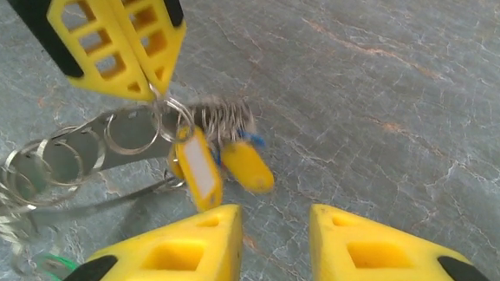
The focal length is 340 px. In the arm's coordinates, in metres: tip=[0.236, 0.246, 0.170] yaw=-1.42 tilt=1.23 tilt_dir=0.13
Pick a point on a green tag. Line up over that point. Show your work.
Green tag: pixel (52, 264)
Going straight down, the gripper lands: below the picture
Gap right in the picture ≈ -0.140 m
Gap up in the picture ≈ 0.033 m
Picture right, in the arm's axes = (cos(yaw), sin(yaw)) = (cos(-1.42), sin(-1.42)) = (0.150, -0.989)
Picture up, in the arm's axes = (-sin(yaw), cos(yaw)) = (0.989, 0.150)
Move = gap right · picture right + gap up · picture up = -0.140 · (0.150, -0.989) + 0.033 · (0.989, 0.150) = (0.012, 0.143) m
Target = tip + move = (0.236, 0.246) + (0.012, 0.143) = (0.248, 0.389) m
Length of the move = √(0.012² + 0.143²) = 0.144 m
Lined up before the move (within 0.02 m)? 0.144 ≥ 0.02, so no
